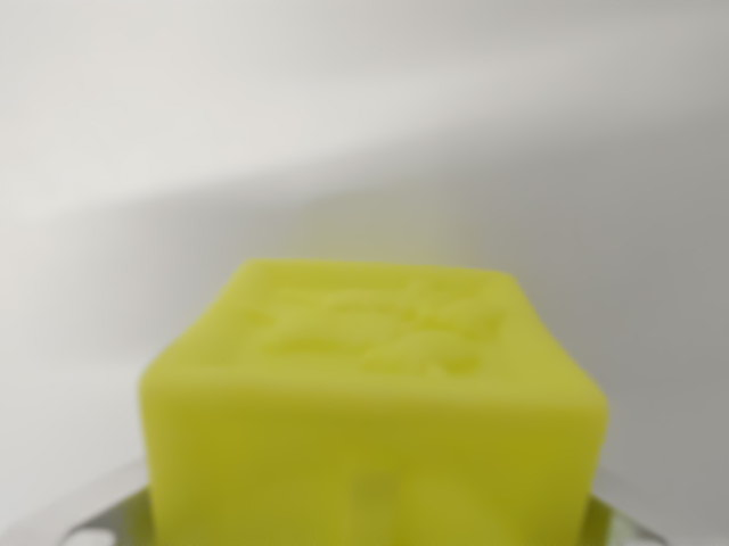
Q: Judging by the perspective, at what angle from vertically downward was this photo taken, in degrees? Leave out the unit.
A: 16
